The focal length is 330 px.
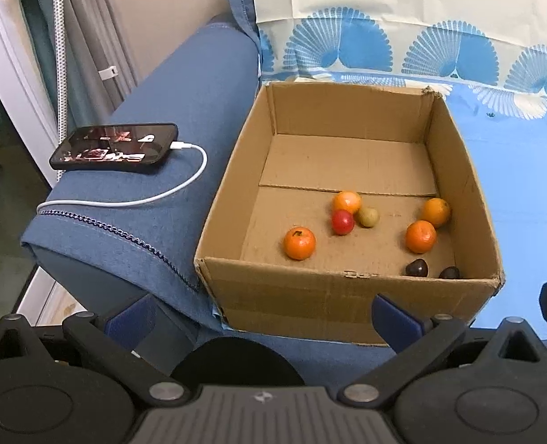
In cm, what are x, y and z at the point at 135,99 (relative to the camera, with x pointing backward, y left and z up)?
(-46.0, 21.4, 19.0)

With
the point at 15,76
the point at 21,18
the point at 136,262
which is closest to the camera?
the point at 136,262

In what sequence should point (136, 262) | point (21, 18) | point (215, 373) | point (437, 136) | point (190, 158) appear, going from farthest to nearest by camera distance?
point (21, 18) → point (437, 136) → point (190, 158) → point (215, 373) → point (136, 262)

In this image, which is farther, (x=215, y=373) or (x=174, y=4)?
(x=174, y=4)

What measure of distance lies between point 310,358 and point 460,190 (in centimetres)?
27.1

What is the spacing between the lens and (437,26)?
2.043 ft

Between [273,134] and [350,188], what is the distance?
0.177 meters

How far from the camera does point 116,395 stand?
5.6 centimetres

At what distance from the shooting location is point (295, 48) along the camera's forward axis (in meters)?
0.708

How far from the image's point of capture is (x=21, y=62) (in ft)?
2.352

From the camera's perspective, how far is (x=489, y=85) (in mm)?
680

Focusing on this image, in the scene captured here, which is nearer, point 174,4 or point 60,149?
point 60,149

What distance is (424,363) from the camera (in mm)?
68

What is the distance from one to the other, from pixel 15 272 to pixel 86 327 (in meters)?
1.182

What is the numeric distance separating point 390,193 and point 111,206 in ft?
1.204

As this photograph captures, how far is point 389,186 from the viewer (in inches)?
18.43

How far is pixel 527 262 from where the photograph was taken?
376 millimetres

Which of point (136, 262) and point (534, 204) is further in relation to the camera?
point (534, 204)

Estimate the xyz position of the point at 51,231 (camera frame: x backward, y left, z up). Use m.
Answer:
(-0.282, 0.225, -0.011)

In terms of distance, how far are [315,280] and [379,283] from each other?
5.4 cm

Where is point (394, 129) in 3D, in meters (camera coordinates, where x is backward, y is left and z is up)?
(-0.517, -0.204, 0.154)

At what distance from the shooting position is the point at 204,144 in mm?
406

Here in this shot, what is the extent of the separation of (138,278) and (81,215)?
9.0 centimetres
